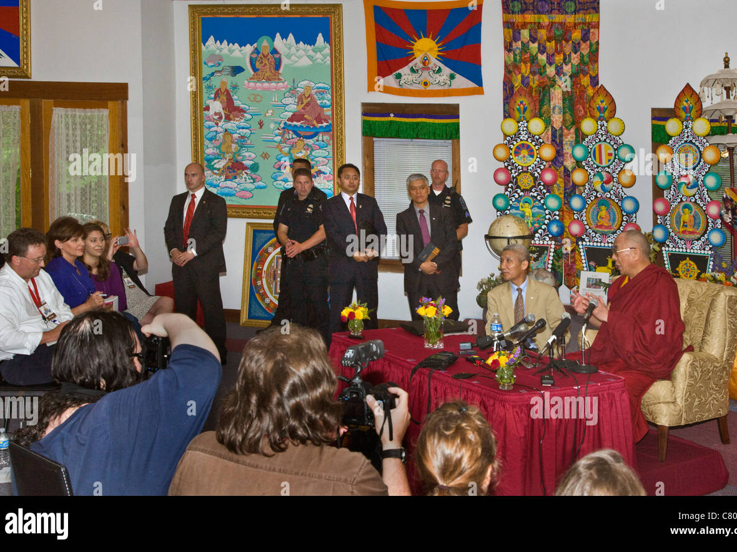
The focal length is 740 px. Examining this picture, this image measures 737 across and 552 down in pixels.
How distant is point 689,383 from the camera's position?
157 inches

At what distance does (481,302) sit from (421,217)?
1439 millimetres

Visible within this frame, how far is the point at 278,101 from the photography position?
7930 millimetres

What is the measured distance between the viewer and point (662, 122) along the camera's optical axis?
7.63 meters

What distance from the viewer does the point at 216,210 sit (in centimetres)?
658

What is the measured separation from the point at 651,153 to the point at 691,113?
548 mm

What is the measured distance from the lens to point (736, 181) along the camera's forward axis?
7920 mm

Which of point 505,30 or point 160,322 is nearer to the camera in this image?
point 160,322

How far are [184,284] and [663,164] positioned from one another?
4.96 m

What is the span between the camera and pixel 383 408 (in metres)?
2.24

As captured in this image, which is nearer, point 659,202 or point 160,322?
point 160,322

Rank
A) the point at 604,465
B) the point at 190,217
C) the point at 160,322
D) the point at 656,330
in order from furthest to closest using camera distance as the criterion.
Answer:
the point at 190,217
the point at 656,330
the point at 160,322
the point at 604,465

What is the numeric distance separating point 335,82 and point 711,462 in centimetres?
546

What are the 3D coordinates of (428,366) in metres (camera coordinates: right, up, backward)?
(0.29, -0.45, -3.62)

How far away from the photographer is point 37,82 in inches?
294

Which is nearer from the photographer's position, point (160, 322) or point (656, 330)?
point (160, 322)

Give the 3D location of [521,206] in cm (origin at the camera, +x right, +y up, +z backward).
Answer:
(160, 73, -770)

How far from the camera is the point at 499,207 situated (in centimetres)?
768

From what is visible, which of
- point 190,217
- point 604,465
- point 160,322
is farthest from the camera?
point 190,217

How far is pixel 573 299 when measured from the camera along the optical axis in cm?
382

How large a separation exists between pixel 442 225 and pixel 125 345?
14.0 ft

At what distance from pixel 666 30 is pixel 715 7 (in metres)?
0.56

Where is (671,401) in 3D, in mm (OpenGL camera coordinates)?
(1638, -680, -3958)
